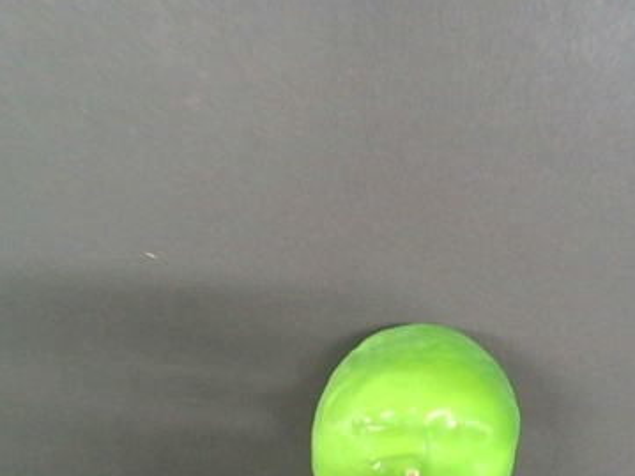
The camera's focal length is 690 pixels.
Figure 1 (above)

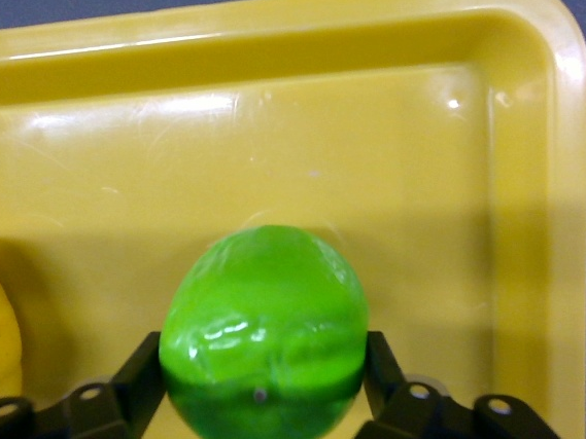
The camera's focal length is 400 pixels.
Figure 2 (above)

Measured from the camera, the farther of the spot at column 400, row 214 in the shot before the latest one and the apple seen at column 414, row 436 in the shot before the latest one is the spot at column 400, row 214 in the shot before the latest one.
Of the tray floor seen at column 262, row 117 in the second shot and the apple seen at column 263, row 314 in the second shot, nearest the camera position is the apple.
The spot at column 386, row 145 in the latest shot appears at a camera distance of 175 millimeters.
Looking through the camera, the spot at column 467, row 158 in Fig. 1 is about 267 millimeters away.
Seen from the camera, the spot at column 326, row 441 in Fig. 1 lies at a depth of 232 millimeters.
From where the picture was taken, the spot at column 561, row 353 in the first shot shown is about 270 millimeters away.
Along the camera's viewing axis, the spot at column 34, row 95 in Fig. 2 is 172 millimeters out.
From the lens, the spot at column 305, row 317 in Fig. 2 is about 124 millimeters away.
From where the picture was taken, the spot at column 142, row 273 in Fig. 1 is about 292 millimeters away.
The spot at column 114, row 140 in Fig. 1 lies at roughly 287 millimeters from the camera.
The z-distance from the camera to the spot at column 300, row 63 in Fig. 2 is 162 millimeters.
